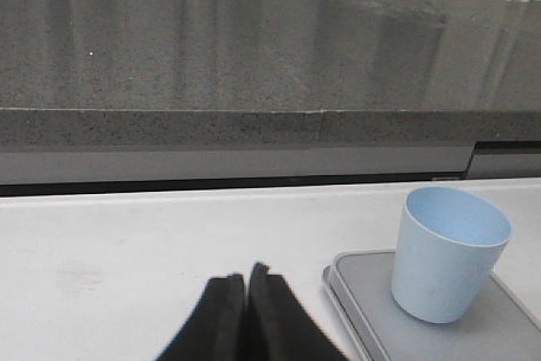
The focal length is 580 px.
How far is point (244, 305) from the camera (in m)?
0.115
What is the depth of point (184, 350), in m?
0.088
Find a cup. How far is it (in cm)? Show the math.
Pixel: (461, 230)
Edge pixels: (410, 313), (470, 193)
Size in the image = sqrt((470 - 410)**2 + (313 - 193)**2) = 134 px
Actual size ~ 10.2 cm
Distance = focal length * actual size / size in the image = 580 * 10.2 / 134 = 44.1 cm
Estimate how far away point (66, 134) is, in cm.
55.5
